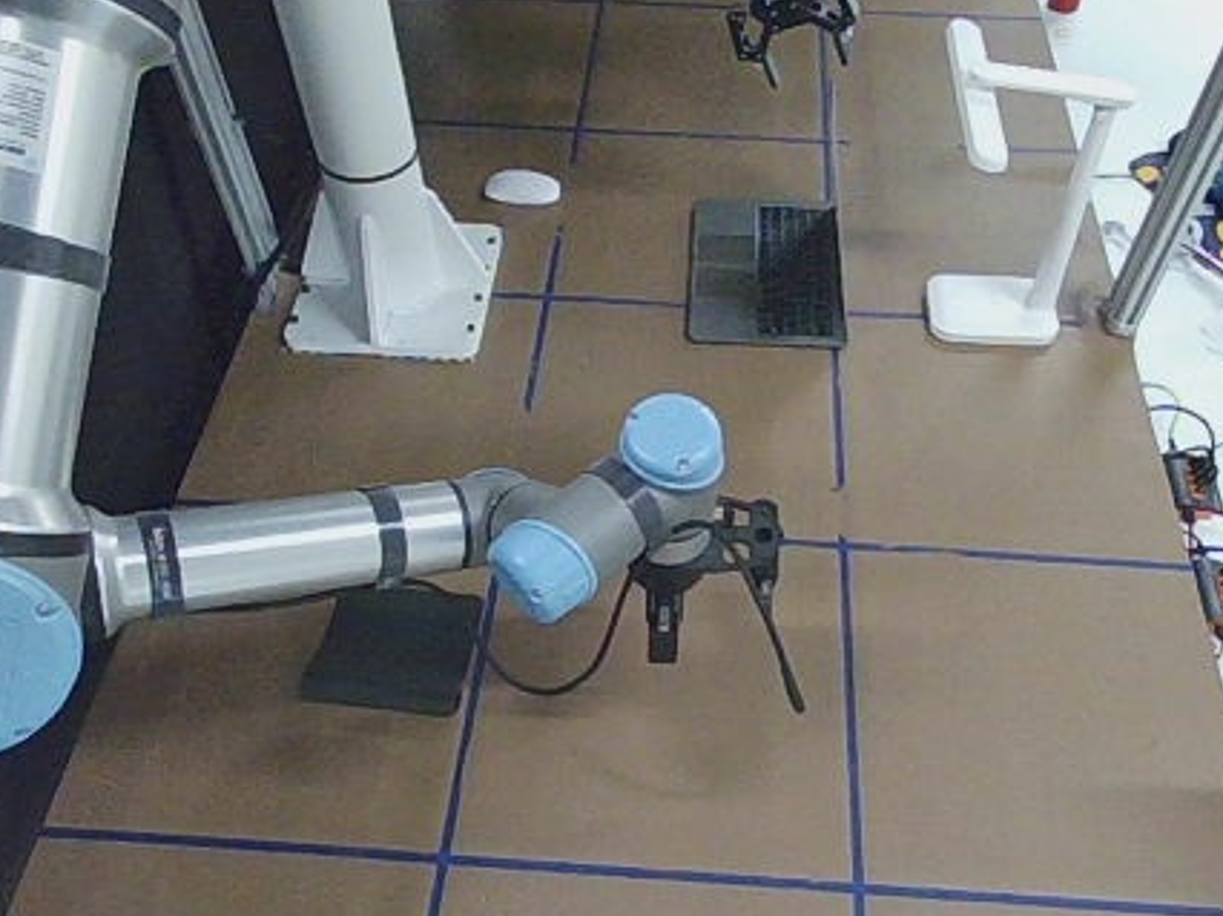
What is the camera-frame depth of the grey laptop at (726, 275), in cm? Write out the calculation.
Edges: (690, 275), (762, 275)
Physical size ≈ 10.1 cm
Size in pixels = 762 − 690 = 72 px
Focal length ≈ 1060 px
Depth = focal length × physical size ÷ size in pixels = 1060 × 10.1 ÷ 72 = 148.7 cm
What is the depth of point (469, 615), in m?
1.183
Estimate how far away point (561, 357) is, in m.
1.411
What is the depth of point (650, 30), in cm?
188.4
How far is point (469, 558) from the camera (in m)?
0.861
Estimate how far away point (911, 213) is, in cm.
159.1
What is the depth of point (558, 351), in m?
1.418
